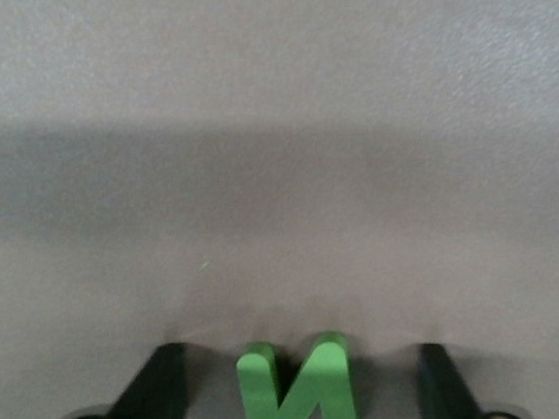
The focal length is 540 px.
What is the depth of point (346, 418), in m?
0.143
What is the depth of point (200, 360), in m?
0.152
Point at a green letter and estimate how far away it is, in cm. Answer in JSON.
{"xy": [276, 418], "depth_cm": 14.3}
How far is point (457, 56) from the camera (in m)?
0.141
